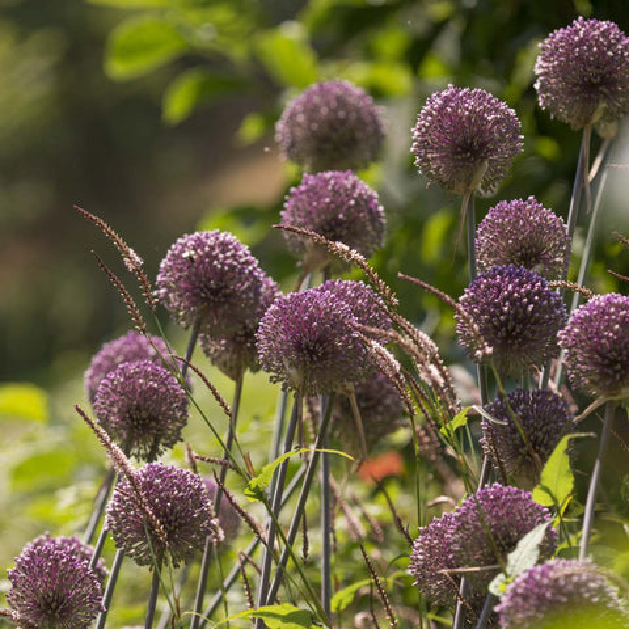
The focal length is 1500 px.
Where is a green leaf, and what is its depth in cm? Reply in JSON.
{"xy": [195, 92], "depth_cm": 109.5}
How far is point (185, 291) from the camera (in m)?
0.583
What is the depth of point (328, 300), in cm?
50.8
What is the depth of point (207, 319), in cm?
58.4
